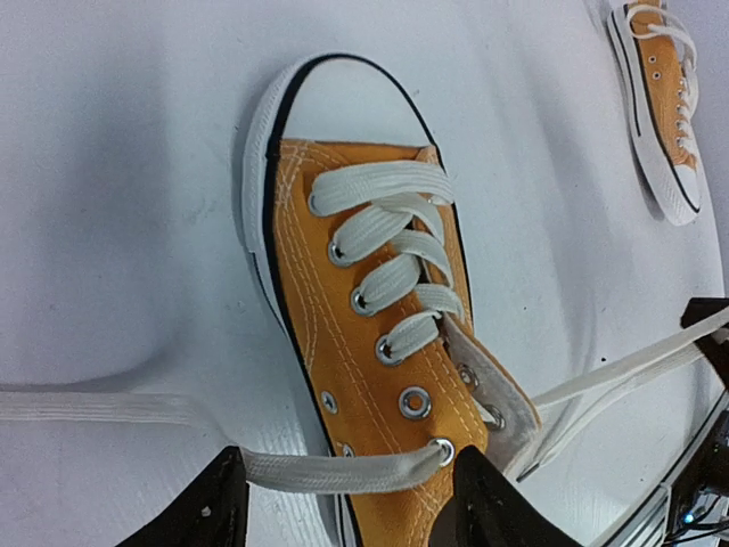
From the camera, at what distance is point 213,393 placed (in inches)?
5.64

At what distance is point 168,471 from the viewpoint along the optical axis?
0.132 meters

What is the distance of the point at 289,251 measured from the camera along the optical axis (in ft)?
0.400

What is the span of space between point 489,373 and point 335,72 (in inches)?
4.55

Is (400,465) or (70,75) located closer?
(400,465)

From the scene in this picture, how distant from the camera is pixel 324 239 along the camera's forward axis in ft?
0.389

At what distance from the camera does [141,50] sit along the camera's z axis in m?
0.142

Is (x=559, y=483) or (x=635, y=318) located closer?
(x=559, y=483)

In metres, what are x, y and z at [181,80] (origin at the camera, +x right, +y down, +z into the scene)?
(-0.078, -0.083, 0.149)

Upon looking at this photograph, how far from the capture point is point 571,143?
24.2 centimetres

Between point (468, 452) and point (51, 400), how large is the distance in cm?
15.4

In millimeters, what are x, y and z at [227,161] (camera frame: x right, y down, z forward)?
(-54, -44, 154)

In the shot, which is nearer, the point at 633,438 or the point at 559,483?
the point at 559,483

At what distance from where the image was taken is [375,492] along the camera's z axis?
101mm

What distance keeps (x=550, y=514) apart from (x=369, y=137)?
26.4 centimetres

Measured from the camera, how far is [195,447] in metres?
0.138

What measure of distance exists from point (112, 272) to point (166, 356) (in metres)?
0.040
